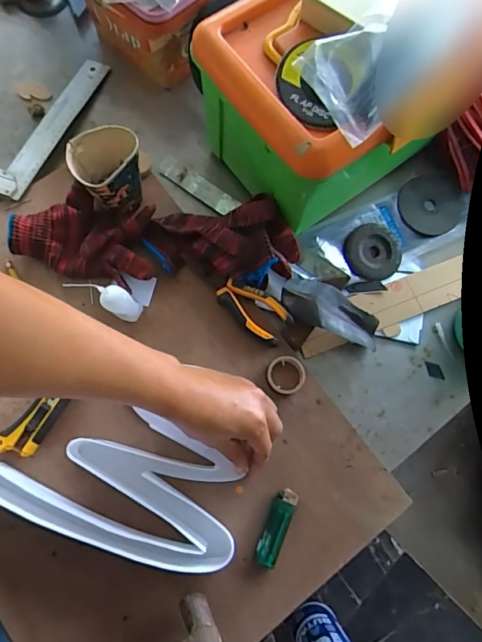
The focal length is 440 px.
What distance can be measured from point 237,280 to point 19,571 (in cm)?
39.9

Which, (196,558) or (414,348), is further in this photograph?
(414,348)

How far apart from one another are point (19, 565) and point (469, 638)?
24.48 inches

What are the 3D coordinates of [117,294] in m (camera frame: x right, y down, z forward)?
(-0.133, -0.028, 0.476)

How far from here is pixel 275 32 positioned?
0.45 m

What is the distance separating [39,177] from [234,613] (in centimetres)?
56.6

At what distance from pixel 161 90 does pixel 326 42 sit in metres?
0.32

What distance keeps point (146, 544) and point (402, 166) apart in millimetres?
584

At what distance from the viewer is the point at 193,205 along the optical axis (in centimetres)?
60.8

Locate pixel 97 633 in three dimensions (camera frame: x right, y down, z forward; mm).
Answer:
(-148, 321, 455)

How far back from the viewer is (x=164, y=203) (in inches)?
23.29

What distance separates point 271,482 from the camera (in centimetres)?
49.9

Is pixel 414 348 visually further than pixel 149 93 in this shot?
No

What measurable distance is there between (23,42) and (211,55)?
408mm

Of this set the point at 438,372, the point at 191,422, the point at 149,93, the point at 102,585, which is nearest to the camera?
the point at 191,422

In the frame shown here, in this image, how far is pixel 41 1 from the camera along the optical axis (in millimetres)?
666

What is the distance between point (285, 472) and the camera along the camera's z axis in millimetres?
504

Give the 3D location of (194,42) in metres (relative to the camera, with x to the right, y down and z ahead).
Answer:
(-0.048, -0.283, 0.451)

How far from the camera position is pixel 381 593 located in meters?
0.65

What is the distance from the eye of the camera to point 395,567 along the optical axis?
657mm

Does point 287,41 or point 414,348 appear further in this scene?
point 414,348

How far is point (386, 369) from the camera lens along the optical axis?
0.56 metres

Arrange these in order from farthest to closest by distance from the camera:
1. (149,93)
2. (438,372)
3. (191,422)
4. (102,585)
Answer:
(149,93) > (438,372) > (102,585) > (191,422)
